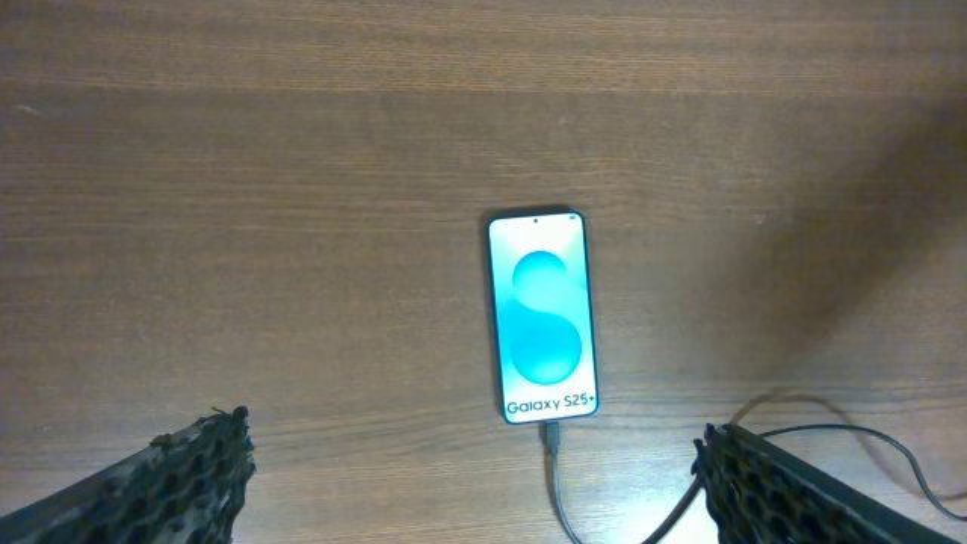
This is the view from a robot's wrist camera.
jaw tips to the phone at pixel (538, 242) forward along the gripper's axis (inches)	10.8
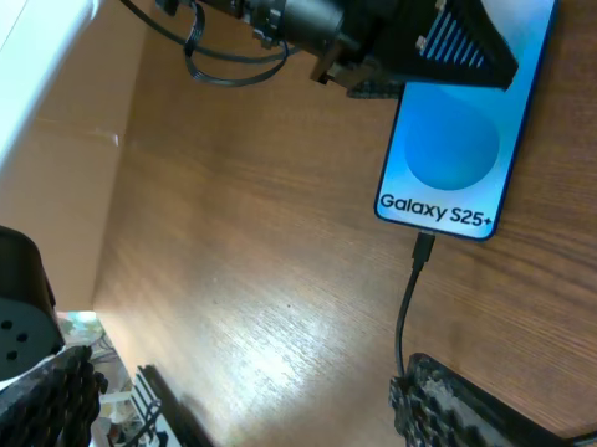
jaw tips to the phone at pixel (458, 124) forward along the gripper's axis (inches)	7.3
